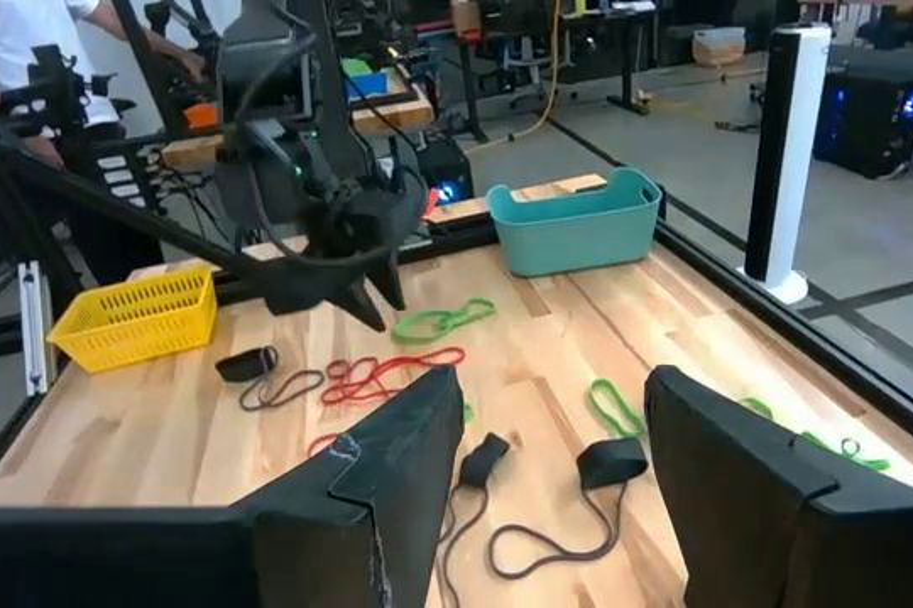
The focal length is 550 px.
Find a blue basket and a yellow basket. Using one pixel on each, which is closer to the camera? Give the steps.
Blue basket: pixel (577, 230), depth ≈ 63.1 cm
Yellow basket: pixel (134, 321), depth ≈ 57.3 cm
Comparison: 57.3 < 63.1
Closer to the camera: yellow basket
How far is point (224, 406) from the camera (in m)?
0.520
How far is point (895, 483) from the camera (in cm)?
6.3
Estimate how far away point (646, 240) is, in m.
0.653
